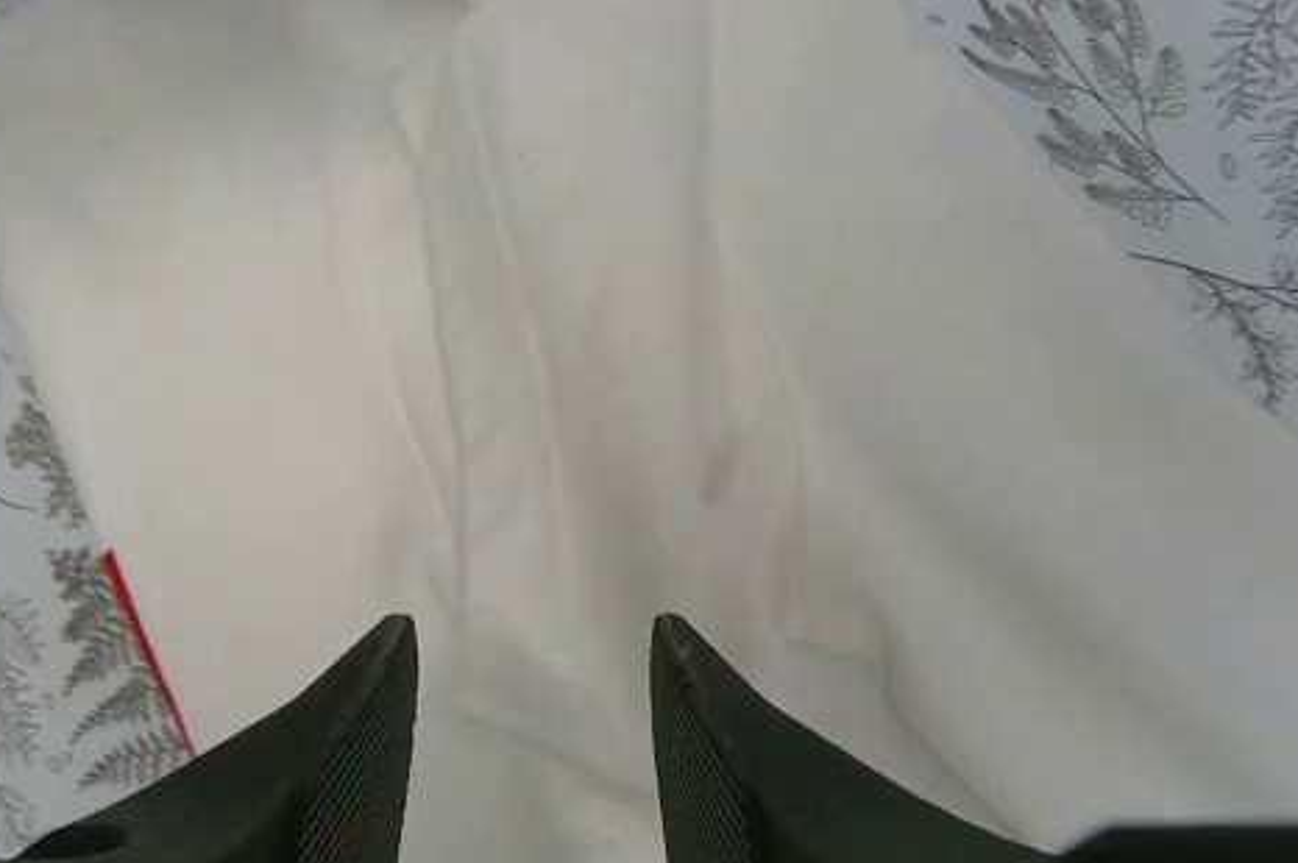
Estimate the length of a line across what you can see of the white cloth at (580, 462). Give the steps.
True size: about 24.1 cm
Opposite edges: (162, 656), (1092, 227)
Apparent size = sqrt((1092 - 162)^2 + (656 - 227)^2) = 1024 px
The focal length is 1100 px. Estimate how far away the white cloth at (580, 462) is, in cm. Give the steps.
Depth = focal length * true size / apparent size = 1100 * 24.1 / 1024 = 25.9 cm
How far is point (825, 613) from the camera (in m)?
0.24
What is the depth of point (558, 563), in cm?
26.2
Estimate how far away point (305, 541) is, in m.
0.28
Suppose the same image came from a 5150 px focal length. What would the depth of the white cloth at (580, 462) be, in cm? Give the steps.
Depth = focal length * true size / apparent size = 5150 * 24.1 / 1024 = 121.2 cm
